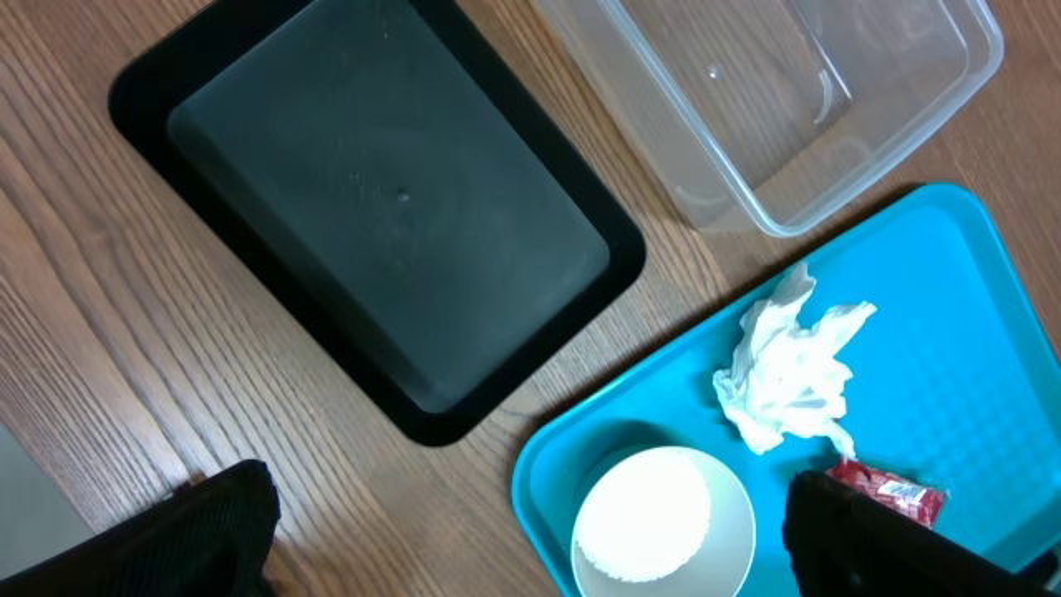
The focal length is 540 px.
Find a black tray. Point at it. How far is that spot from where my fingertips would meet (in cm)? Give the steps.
Where the fingertips would meet: at (527, 491), depth ≈ 9.5 cm
Black tray: at (367, 156), depth ≈ 34.0 cm
Forward = object depth − fingertip depth = 34.0 − 9.5 = 24.5 cm
Right of the fingertips ≈ -10.4 cm
Down from the fingertips ≈ -12.5 cm
Straight-line distance = √(forward² + right² + down²) = √(24.5² + (-10.4)² + (-12.5)²) = 29.4 cm
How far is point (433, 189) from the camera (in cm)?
34.7
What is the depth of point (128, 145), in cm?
31.7
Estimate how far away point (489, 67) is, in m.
0.348
